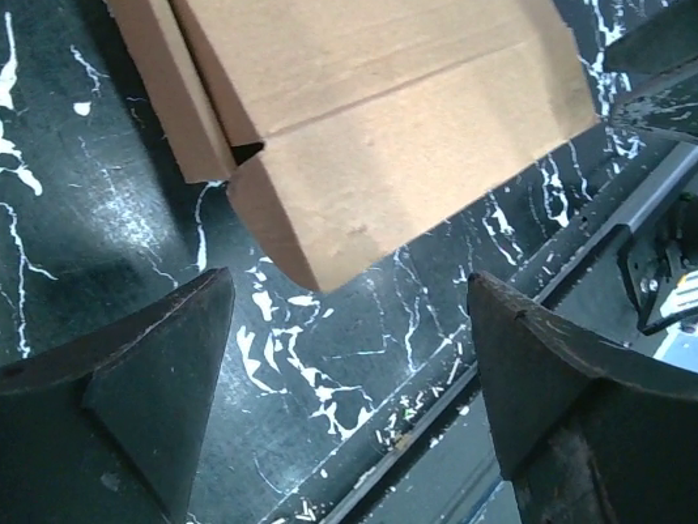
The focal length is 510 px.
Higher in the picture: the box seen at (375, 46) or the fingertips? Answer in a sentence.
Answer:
The box seen at (375, 46) is higher in the picture.
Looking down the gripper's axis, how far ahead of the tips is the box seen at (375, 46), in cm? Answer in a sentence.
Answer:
Looking down the gripper's axis, the fingertips are behind the box seen at (375, 46) by 8 centimetres.
